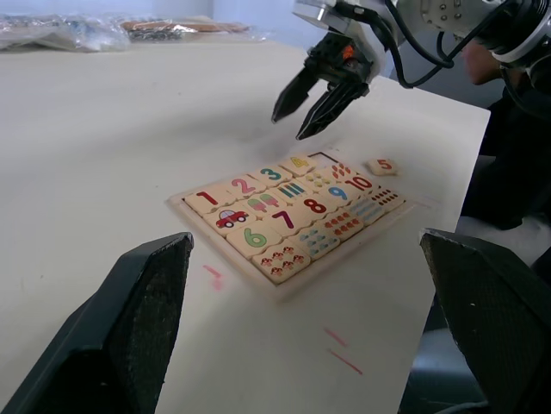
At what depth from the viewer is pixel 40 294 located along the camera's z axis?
7.27 inches

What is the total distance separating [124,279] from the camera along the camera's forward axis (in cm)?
6.8

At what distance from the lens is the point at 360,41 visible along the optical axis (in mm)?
320

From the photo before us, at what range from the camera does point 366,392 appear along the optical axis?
0.176 meters

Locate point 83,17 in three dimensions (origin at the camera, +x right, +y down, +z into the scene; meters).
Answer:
(-0.337, -0.324, 0.577)

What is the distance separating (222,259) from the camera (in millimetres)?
233

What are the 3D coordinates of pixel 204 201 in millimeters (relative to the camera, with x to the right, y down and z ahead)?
(-59, -3, 275)

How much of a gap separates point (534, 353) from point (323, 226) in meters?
0.217

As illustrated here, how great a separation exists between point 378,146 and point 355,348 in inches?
12.06

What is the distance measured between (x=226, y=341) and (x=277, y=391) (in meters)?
0.038

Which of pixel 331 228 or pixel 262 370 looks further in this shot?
pixel 331 228

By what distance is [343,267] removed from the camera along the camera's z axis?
0.815ft

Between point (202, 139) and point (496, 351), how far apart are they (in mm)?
342

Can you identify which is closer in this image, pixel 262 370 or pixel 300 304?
pixel 262 370

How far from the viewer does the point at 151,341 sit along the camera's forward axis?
2.78 inches

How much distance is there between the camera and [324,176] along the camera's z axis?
345mm

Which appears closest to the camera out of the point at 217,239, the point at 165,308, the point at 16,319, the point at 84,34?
the point at 165,308

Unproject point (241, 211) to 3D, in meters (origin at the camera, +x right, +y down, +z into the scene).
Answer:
(-0.029, 0.005, 0.274)

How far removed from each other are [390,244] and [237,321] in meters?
0.149

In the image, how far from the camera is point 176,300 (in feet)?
0.295

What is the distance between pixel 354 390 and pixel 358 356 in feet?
0.067

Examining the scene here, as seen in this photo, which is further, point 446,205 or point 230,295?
point 446,205

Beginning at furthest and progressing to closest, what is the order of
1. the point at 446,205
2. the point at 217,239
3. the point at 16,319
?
the point at 446,205, the point at 217,239, the point at 16,319
